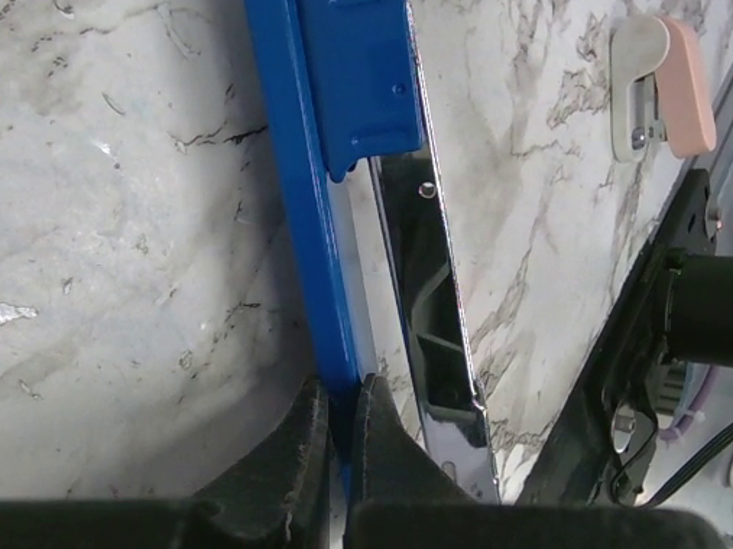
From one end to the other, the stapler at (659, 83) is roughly 2.3 in.
